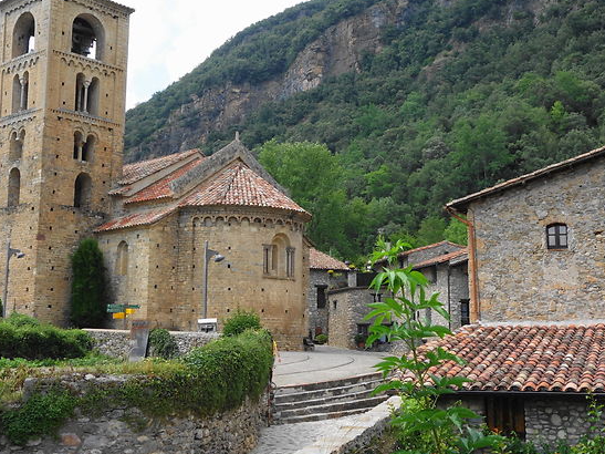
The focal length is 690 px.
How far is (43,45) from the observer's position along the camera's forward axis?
35.6 m

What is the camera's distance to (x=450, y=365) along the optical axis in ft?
40.5

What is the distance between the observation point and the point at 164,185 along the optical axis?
34.2 m

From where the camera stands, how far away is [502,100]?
72.1m

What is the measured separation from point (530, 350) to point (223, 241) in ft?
59.2

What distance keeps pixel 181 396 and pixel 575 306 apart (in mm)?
10468

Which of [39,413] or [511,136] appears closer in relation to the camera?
[39,413]

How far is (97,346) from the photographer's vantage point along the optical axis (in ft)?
79.8

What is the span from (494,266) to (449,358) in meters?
14.9

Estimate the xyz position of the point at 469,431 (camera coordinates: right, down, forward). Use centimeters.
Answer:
(90, 109, 371)

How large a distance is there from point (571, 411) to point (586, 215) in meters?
6.98

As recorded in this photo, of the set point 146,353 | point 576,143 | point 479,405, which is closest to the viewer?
point 479,405

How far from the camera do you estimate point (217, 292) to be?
97.3 ft

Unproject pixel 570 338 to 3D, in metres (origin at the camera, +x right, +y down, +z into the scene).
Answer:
(5.72, 2.37, 14.53)

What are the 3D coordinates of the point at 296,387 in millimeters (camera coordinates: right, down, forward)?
(-122, 4217, 18521)

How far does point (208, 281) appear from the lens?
29782 mm

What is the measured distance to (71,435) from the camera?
34.3 feet

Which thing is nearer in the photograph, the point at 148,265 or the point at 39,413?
the point at 39,413

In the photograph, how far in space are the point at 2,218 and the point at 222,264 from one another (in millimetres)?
14060

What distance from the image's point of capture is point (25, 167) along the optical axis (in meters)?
35.9

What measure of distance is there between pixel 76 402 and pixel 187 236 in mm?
20377

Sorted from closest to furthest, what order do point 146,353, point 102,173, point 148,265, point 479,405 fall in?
point 479,405 → point 146,353 → point 148,265 → point 102,173

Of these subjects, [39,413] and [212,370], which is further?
[212,370]
